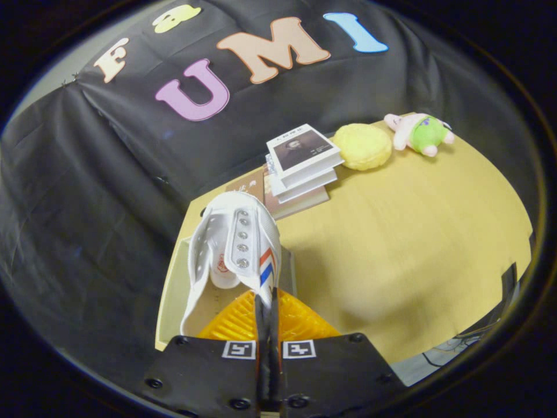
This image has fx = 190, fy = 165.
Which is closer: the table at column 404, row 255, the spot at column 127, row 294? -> table at column 404, row 255
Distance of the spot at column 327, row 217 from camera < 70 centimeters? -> Yes.
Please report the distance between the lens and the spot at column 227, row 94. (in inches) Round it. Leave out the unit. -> 25
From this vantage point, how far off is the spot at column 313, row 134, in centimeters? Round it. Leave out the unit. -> 55
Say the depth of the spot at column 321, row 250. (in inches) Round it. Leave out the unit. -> 16
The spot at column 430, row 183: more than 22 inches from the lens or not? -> No.
